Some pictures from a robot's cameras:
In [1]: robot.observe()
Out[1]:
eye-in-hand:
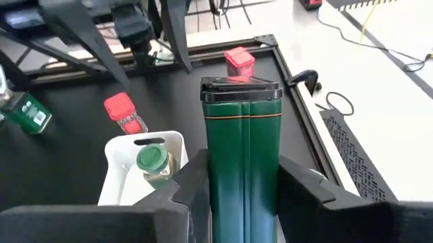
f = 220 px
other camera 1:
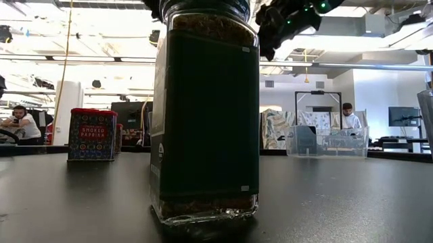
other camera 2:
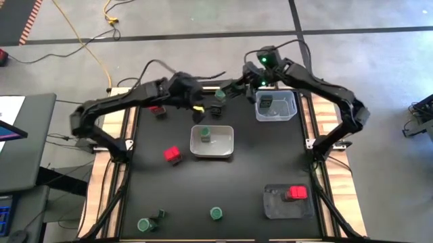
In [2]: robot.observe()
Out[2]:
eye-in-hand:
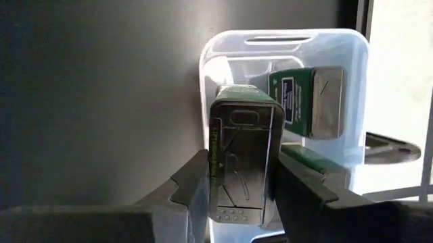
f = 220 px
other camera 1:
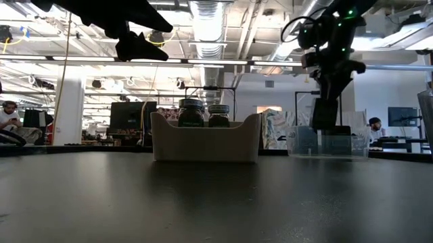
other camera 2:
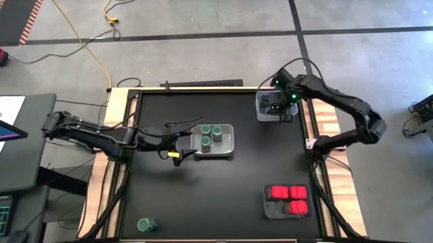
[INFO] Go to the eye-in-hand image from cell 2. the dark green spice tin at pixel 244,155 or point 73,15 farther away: Point 73,15.
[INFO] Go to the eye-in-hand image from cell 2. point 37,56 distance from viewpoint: 0.202m.
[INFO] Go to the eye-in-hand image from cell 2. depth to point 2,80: 0.199m.
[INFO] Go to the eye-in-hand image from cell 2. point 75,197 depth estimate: 0.227m.
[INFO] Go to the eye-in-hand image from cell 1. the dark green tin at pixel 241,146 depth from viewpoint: 0.084m.
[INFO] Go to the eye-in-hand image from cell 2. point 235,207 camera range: 0.093m.
